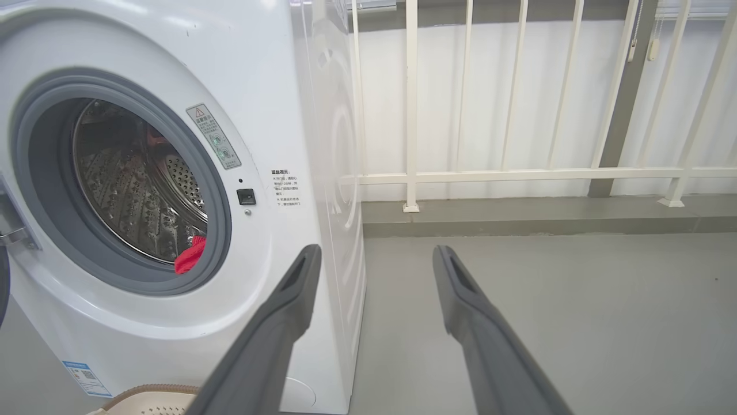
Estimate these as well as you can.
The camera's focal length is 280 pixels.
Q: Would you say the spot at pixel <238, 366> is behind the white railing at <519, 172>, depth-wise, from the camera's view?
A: no
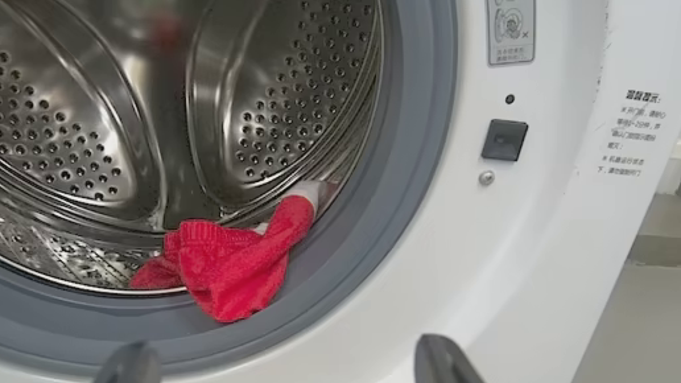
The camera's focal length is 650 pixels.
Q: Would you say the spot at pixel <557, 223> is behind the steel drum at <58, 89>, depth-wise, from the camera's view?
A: no
